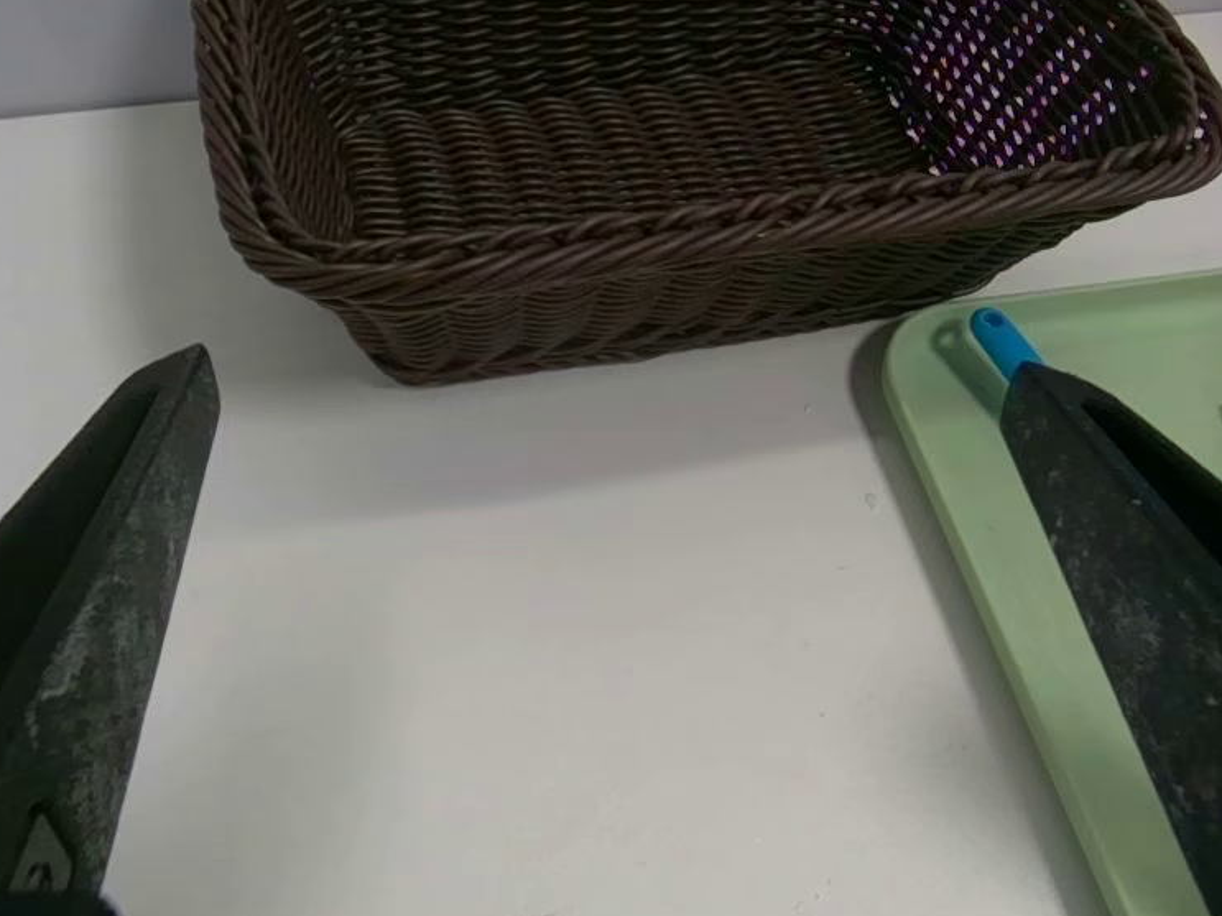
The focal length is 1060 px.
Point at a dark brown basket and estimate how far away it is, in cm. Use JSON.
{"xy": [670, 87], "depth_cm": 44.2}
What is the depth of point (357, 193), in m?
0.406
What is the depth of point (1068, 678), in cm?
31.1
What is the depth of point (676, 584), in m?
0.330
